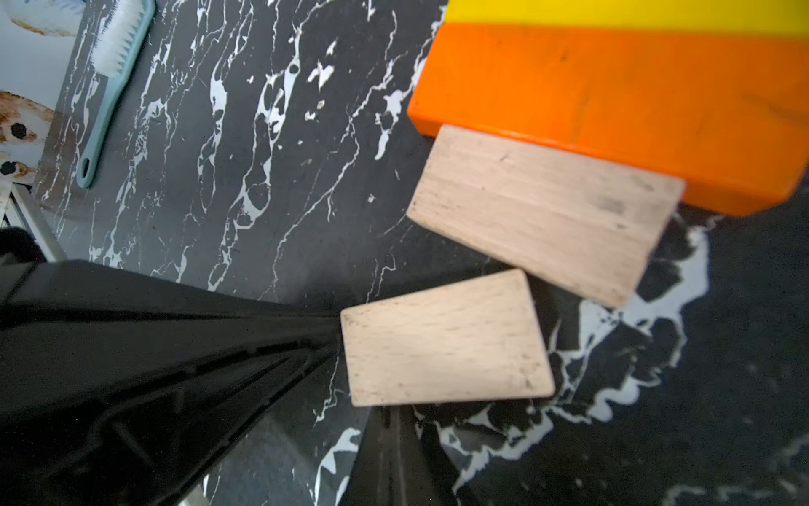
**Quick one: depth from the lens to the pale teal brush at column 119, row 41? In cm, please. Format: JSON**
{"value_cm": 22.2}

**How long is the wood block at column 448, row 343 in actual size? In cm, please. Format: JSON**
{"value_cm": 5.5}

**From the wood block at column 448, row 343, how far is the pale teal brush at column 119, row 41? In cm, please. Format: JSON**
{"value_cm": 32.7}

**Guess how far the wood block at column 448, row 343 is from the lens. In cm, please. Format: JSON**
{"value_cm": 7.6}

